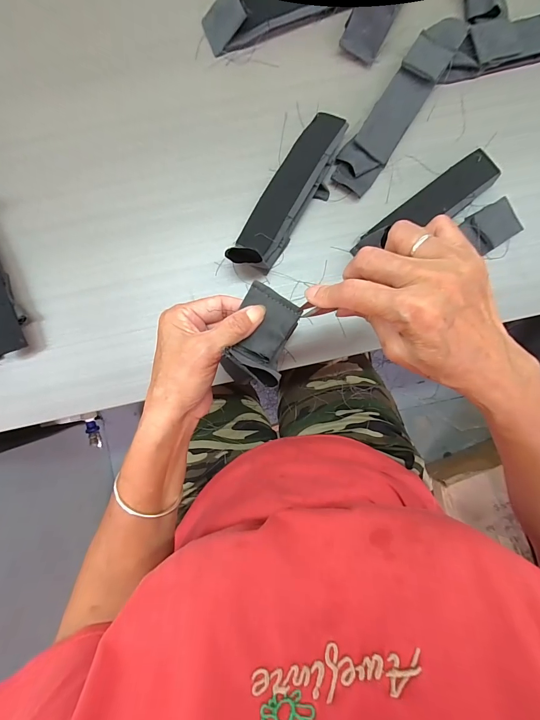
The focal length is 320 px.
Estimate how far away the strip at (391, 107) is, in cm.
37.6
